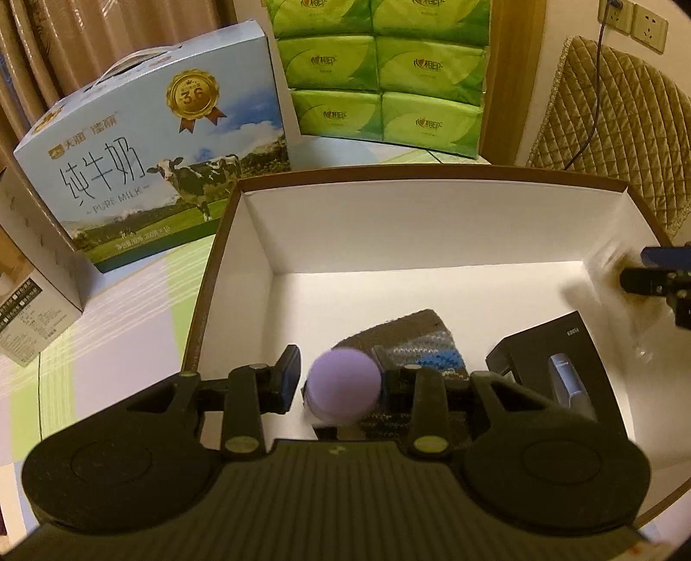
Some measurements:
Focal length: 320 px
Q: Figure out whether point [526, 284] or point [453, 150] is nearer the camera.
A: Point [526, 284].
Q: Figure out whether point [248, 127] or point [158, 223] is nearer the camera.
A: Point [248, 127].
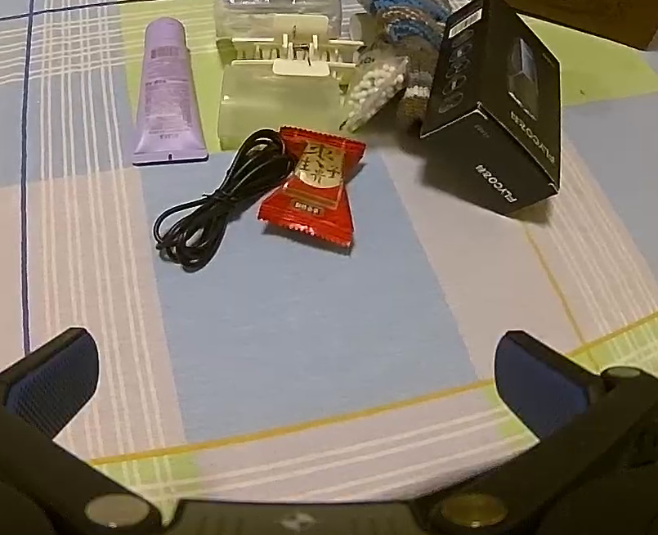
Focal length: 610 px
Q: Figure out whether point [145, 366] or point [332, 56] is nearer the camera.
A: Point [145, 366].
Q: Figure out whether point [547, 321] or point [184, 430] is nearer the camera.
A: Point [184, 430].
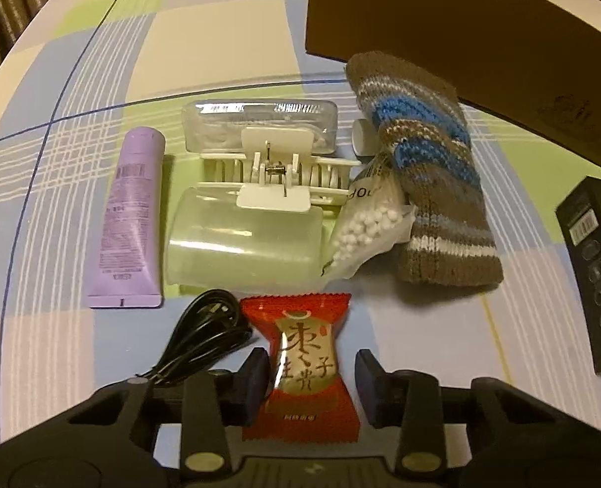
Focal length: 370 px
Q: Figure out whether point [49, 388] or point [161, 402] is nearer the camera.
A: Point [161, 402].
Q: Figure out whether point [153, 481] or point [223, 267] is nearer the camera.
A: Point [153, 481].
